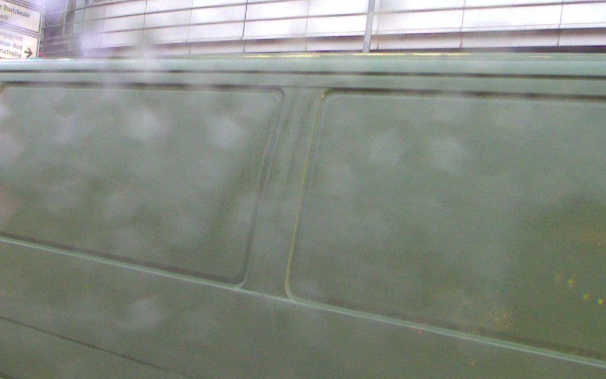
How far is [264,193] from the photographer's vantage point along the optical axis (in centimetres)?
157

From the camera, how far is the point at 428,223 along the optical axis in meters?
1.27

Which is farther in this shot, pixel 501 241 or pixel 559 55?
pixel 559 55

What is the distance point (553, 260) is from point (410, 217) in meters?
0.29

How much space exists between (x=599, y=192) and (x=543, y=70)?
0.89 ft

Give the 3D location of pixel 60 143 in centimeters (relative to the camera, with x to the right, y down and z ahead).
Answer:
(-78, -14, 185)

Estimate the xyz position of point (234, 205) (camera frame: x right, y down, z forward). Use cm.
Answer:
(-19, 4, 158)

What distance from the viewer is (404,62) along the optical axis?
1.53 metres

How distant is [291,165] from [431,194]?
359mm

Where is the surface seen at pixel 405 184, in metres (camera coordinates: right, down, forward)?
(0.23, -0.01, 1.45)

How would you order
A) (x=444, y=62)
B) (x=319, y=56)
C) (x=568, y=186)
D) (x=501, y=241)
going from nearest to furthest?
(x=501, y=241)
(x=568, y=186)
(x=444, y=62)
(x=319, y=56)

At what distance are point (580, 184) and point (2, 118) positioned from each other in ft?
5.72

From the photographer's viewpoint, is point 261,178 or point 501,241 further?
point 261,178

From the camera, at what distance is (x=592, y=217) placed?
1219 mm

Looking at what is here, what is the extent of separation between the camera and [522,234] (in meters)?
1.23

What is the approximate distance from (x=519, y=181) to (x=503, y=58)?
34cm

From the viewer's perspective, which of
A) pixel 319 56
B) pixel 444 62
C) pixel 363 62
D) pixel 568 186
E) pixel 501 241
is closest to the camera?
pixel 501 241

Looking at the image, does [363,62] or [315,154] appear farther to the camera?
[363,62]

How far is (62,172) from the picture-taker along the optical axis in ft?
5.70

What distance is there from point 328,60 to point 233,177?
389mm

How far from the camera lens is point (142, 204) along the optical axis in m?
1.67

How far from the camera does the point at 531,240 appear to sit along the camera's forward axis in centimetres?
122

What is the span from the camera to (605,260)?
1.20 m
